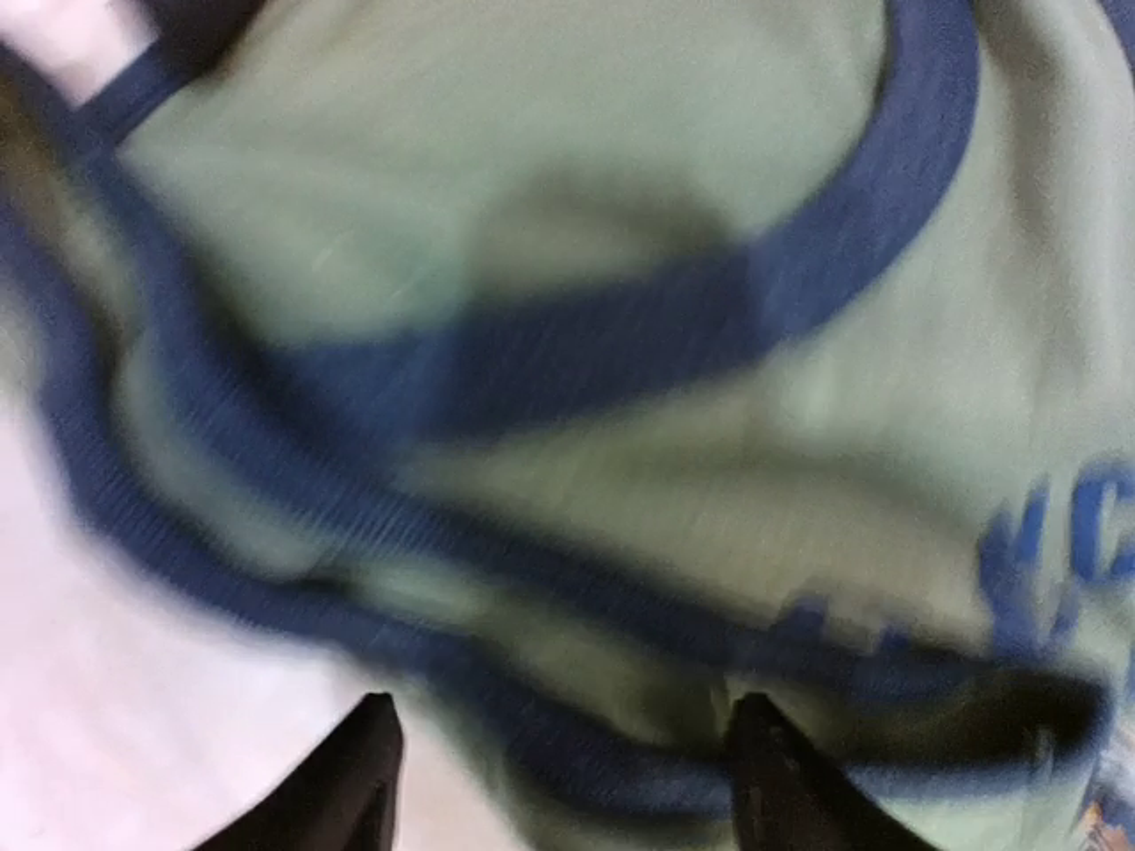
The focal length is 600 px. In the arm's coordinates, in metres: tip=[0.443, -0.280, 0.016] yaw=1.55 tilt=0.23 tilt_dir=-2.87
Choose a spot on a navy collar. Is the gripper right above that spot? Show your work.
Navy collar: at (586, 337)
Spot straight below the gripper: (569, 682)
Error right in the image ≈ 0.003 m
Error up in the image ≈ 0.063 m
Image right, in the arm's axes = (cos(yaw), sin(yaw)) = (cos(1.55), sin(1.55)) = (0.021, 1.000)
Image up, in the arm's axes = (-sin(yaw), cos(yaw)) = (-1.000, 0.021)
Move = error right * image right + error up * image up = 0.003 * (0.021, 1.000) + 0.063 * (-1.000, 0.021) = (-0.063, 0.004) m
Target = tip + move = (0.443, -0.280) + (-0.063, 0.004) = (0.380, -0.276) m
Distance to move = sqrt((-0.063)^2 + 0.004^2) = 0.063 m
Lined up (within 0.02 m)? 0.063 >= 0.02, so no
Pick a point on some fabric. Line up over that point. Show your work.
Fabric: at (568, 772)
Spot straight below the gripper: (569, 682)
Error right in the image ≈ 0.000 m
Error up in the image ≈ -0.024 m
Image right, in the arm's axes = (cos(yaw), sin(yaw)) = (cos(1.55), sin(1.55)) = (0.021, 1.000)
Image up, in the arm's axes = (-sin(yaw), cos(yaw)) = (-1.000, 0.021)
Move = error right * image right + error up * image up = 0.000 * (0.021, 1.000) + (-0.024) * (-1.000, 0.021) = (0.024, -0.001) m
Target = tip + move = (0.443, -0.280) + (0.024, -0.001) = (0.467, -0.281) m
Distance to move = sqrt(0.024^2 + (-0.001)^2) = 0.024 m
Already lined up (within 0.02 m)? 0.024 >= 0.02, so no
